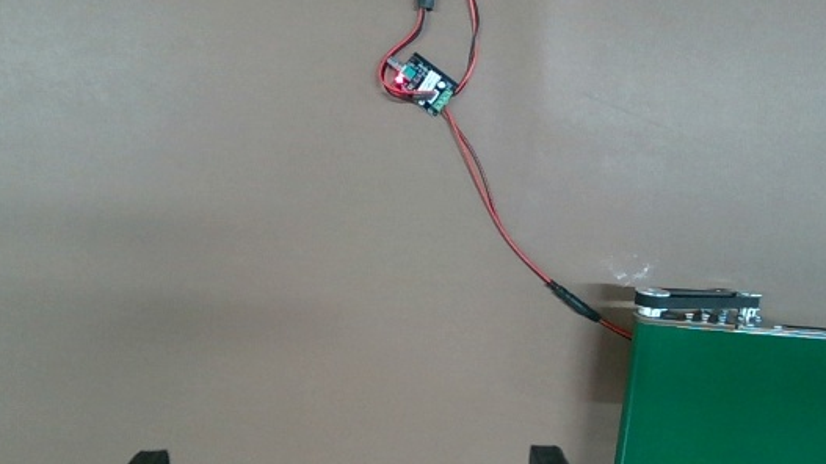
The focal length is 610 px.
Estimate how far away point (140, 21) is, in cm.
53.8
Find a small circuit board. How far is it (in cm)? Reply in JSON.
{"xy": [420, 77], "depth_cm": 53.6}
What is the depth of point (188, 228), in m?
0.564
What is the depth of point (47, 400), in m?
0.585
